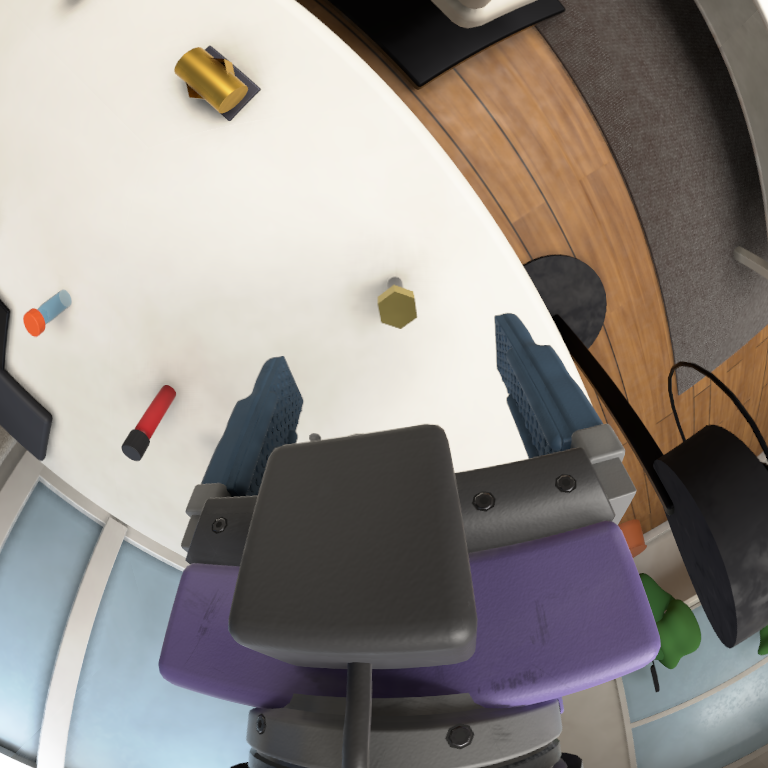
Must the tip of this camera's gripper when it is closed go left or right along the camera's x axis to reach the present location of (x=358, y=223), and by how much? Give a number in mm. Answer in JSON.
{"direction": "left", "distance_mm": 20}

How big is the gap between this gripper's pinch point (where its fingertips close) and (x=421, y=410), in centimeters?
14.7

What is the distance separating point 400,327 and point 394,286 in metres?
0.02

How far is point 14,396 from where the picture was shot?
0.870 feet

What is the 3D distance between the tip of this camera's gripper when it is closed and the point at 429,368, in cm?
11.8

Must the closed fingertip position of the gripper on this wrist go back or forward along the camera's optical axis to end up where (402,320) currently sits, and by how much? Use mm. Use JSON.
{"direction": "forward", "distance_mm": 39}

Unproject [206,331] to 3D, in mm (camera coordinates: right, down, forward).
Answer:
(-139, -41, 247)

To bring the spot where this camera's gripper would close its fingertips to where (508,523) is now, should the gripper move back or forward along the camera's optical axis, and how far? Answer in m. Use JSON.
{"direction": "back", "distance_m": 0.098}

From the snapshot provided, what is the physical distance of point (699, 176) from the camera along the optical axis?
0.68 meters

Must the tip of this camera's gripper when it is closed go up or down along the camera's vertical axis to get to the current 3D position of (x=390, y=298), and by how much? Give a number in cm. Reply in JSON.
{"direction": "up", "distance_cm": 3.6}

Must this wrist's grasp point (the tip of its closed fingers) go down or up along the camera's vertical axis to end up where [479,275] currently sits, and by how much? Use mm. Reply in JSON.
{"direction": "up", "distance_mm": 63}

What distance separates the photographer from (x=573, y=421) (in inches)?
3.41

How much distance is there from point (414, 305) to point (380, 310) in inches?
0.76

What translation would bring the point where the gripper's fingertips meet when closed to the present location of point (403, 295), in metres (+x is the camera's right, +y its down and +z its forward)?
(0.007, -0.038, 0.030)

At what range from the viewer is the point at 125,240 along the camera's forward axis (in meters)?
0.20

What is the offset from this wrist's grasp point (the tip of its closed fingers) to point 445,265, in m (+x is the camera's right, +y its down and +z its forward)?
(0.037, -0.068, 0.062)

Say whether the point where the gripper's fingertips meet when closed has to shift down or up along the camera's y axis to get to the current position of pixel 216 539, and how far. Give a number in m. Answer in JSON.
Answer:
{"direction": "down", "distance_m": 0.047}

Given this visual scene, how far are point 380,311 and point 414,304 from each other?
0.02 m

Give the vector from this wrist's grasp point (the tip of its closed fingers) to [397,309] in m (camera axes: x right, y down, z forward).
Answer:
(0.004, -0.031, 0.035)

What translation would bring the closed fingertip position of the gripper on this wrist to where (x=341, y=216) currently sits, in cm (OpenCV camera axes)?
(-3.0, -9.3, 4.2)
